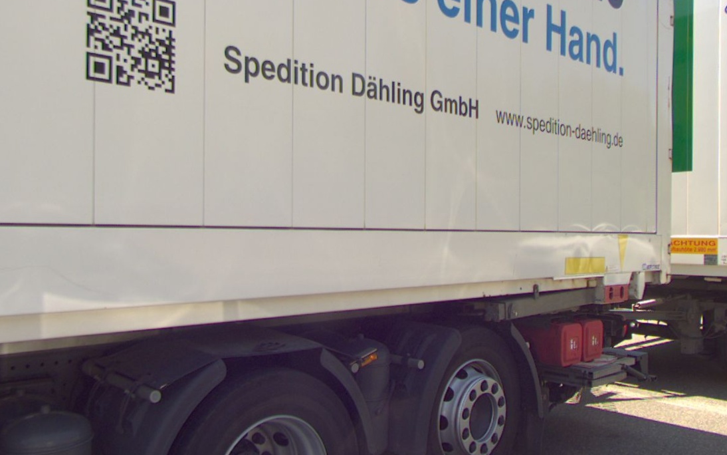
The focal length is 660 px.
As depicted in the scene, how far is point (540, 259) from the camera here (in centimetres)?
391

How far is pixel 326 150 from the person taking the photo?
2.80m

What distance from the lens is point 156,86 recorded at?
227 centimetres

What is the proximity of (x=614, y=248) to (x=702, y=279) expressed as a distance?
10.9ft

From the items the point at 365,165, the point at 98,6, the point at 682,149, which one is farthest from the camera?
the point at 682,149

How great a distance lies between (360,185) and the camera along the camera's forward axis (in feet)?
9.60

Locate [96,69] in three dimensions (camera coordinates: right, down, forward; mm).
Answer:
(-882, -501, 2133)

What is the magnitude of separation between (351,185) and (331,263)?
0.34m

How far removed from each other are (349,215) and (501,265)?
115 centimetres

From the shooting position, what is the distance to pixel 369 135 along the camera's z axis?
9.69ft

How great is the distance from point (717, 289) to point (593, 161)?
4104mm

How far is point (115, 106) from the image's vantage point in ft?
7.14

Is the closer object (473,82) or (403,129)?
(403,129)

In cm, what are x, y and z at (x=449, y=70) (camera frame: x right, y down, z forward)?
(43, -76, 334)

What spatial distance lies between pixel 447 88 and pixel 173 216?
5.37ft

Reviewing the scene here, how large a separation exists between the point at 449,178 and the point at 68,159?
1.87 m

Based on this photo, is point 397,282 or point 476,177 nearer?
point 397,282

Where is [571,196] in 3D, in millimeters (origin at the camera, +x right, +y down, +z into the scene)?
(1268, -182, 4127)

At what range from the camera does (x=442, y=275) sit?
10.9 ft

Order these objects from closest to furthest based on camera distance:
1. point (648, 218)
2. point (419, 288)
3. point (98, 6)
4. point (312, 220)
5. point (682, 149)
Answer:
point (98, 6)
point (312, 220)
point (419, 288)
point (648, 218)
point (682, 149)

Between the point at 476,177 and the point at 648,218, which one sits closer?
the point at 476,177

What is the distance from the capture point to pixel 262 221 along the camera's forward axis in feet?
8.41

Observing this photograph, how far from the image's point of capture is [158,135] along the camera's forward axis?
2.28 meters
